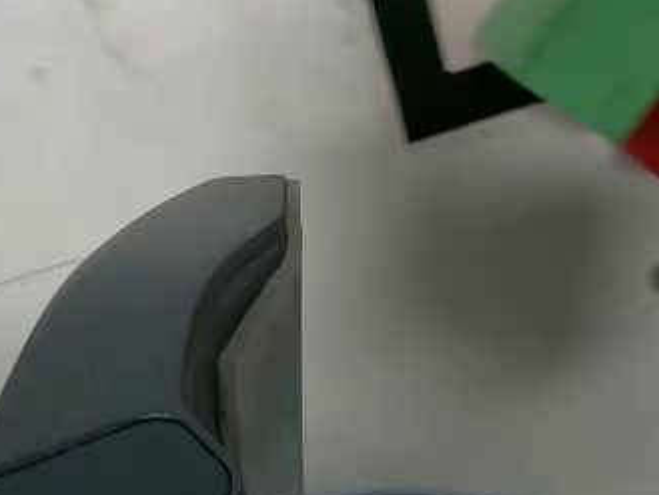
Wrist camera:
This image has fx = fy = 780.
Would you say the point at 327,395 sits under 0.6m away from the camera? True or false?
true
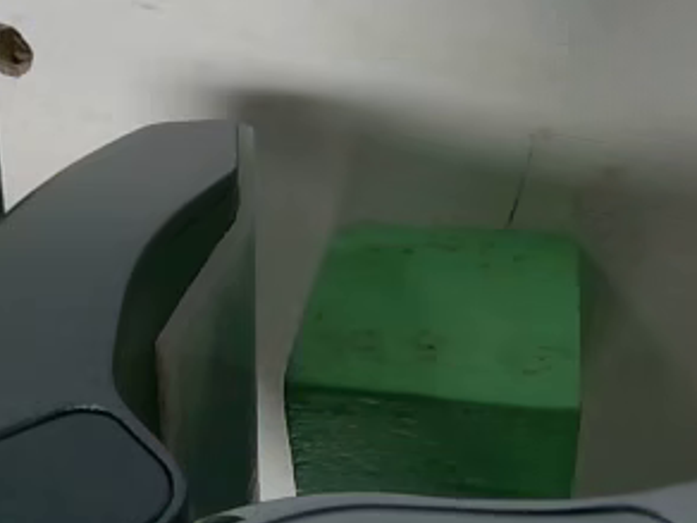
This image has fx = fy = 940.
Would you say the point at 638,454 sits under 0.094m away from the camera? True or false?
false
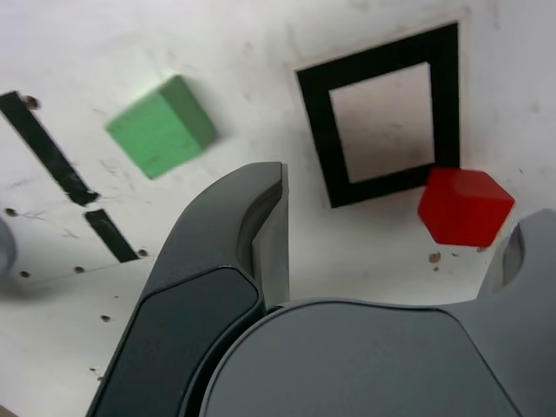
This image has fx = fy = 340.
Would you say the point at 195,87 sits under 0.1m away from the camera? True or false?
false
